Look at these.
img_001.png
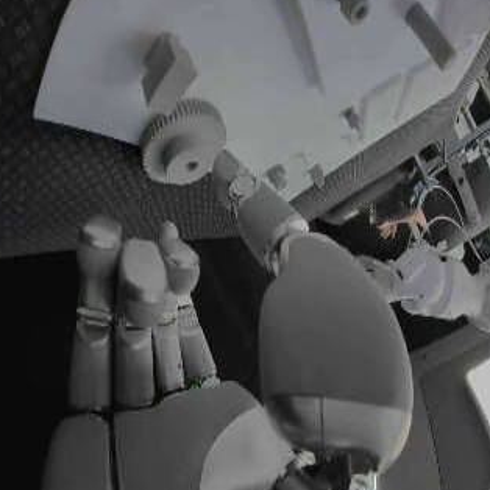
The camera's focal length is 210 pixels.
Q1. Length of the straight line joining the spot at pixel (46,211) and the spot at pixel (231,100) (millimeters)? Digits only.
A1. 157

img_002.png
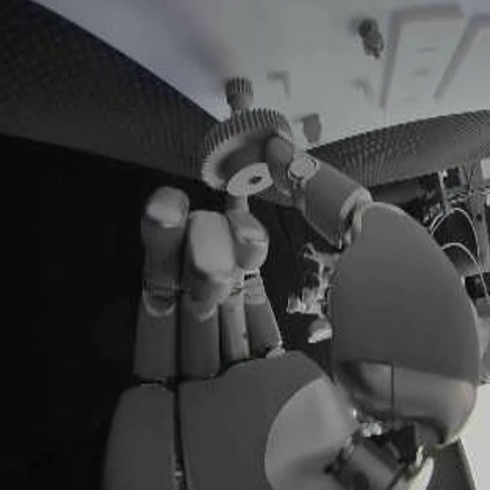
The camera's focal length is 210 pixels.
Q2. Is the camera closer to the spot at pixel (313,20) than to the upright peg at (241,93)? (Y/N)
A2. Y

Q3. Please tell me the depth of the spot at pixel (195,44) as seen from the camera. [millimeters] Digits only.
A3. 110

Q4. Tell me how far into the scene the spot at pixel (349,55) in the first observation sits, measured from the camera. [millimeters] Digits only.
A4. 128

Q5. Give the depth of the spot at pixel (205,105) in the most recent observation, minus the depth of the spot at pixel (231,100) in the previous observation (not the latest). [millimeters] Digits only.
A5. 38

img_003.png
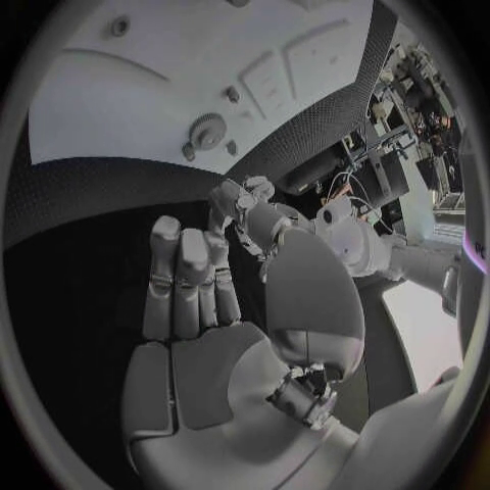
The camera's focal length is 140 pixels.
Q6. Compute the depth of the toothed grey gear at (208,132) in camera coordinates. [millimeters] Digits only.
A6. 178

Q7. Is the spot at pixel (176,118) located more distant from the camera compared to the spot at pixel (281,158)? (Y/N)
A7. N

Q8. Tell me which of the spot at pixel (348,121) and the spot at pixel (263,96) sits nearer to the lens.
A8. spot at pixel (263,96)

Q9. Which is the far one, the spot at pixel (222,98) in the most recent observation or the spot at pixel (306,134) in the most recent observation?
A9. spot at pixel (306,134) in the most recent observation

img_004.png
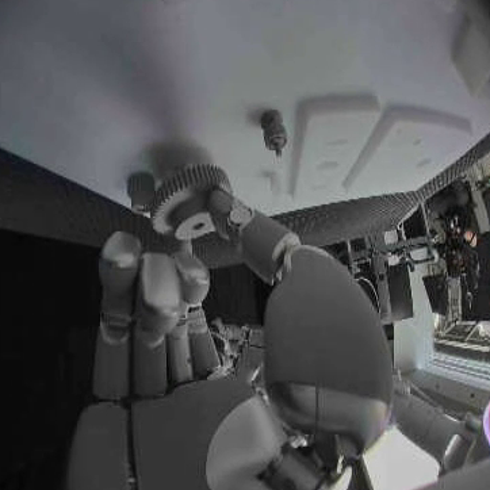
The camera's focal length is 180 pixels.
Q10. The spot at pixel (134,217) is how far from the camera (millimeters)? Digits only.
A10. 184

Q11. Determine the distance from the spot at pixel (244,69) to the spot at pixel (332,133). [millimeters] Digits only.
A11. 70

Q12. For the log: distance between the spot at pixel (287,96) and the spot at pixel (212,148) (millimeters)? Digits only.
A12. 56

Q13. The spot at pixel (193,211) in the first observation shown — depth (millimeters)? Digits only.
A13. 264

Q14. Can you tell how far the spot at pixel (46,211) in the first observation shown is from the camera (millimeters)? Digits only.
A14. 117

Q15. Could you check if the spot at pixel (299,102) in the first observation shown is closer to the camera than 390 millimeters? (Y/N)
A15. Y

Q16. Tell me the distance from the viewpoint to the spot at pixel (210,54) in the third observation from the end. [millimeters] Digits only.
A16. 119

